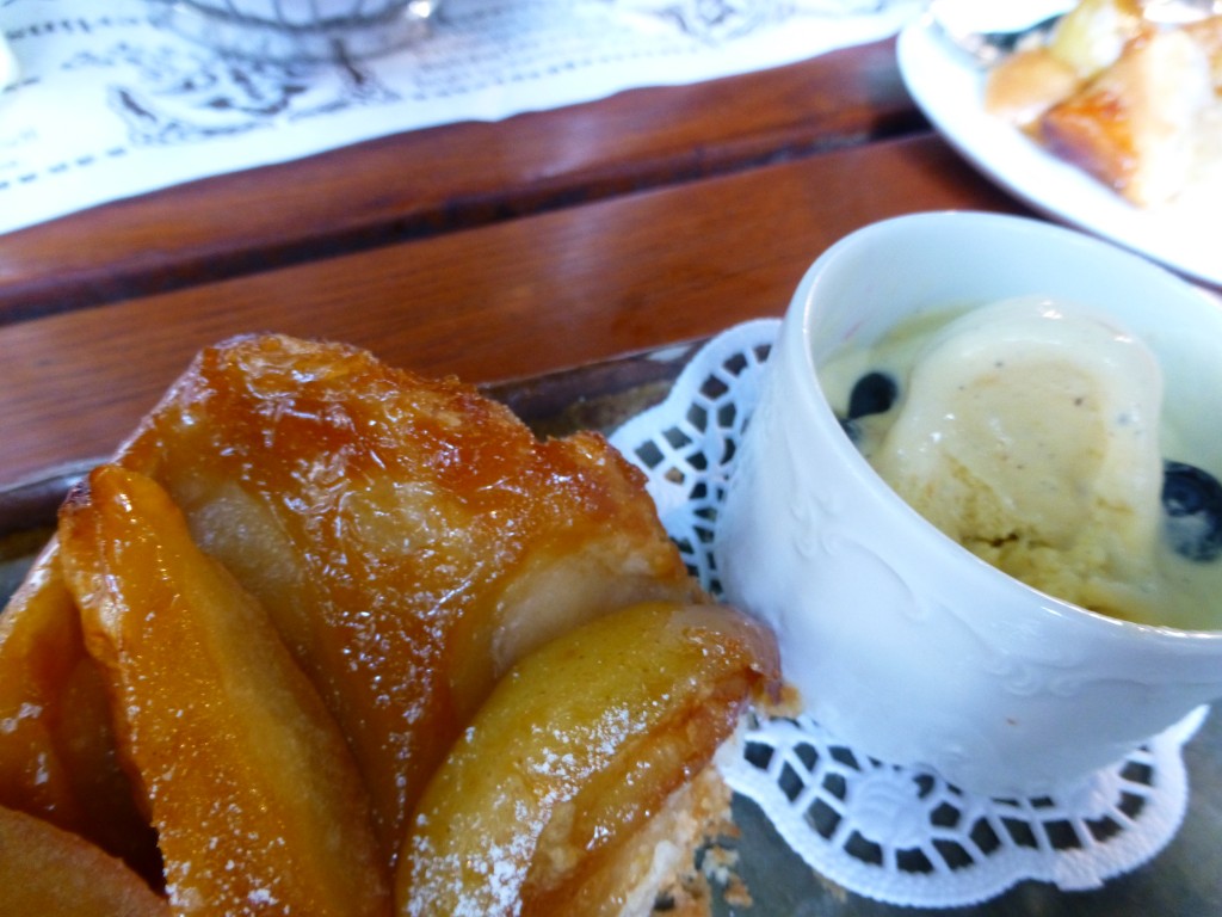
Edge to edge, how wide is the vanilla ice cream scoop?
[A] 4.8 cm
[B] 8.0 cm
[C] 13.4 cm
A
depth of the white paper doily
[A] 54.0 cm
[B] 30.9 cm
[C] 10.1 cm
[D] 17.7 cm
D
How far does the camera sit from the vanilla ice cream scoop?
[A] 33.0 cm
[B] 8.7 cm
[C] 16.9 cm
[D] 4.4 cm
C
